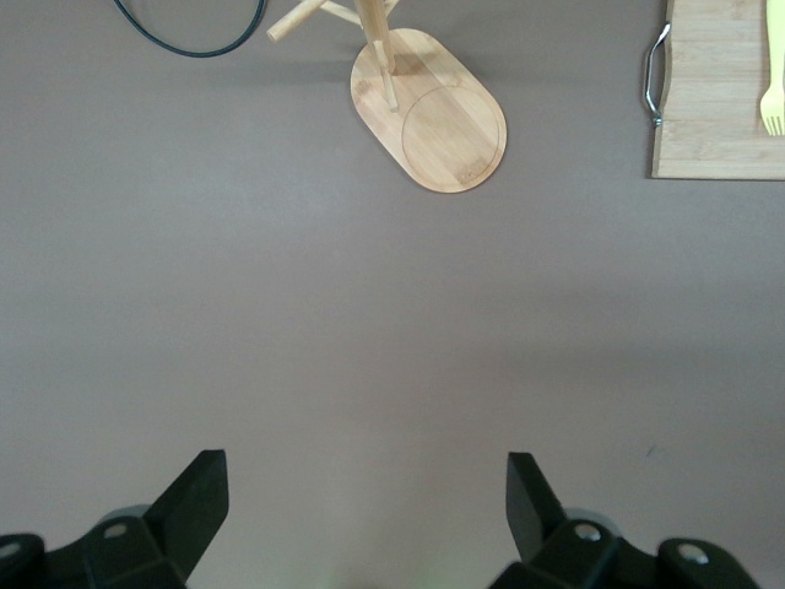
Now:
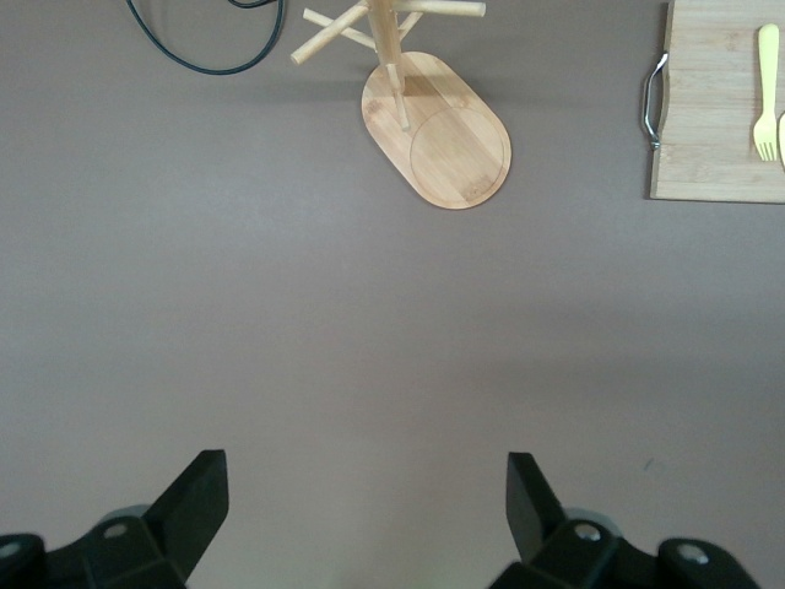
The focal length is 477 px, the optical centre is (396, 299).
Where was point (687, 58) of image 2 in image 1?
[690, 28]
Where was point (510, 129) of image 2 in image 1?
[506, 108]
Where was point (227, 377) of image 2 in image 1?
[220, 369]
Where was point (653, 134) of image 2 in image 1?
[654, 110]
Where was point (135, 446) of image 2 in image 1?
[130, 440]
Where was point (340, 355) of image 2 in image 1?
[334, 345]
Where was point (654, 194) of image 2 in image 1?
[656, 173]
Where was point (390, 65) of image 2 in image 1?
[377, 42]
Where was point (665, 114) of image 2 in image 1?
[667, 89]
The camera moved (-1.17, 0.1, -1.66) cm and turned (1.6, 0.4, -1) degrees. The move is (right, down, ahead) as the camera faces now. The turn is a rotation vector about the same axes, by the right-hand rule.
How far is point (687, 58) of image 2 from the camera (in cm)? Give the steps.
Same point in image 1: (690, 28)
Lens distortion: small
Without the rotation = (690, 28) rotated by (-1.6, -0.4, 1) degrees = (686, 51)
Shift in y = 51 - 58 = -7 px, too small to triangulate
Depth by eye ~ 57.8 cm
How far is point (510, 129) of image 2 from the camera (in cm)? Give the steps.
Same point in image 1: (506, 108)
Lens distortion: small
Without the rotation = (506, 108) rotated by (-1.6, -0.4, 1) degrees = (505, 125)
Shift in x = 505 - 510 = -5 px, too small to triangulate
Depth by eye ~ 61.3 cm
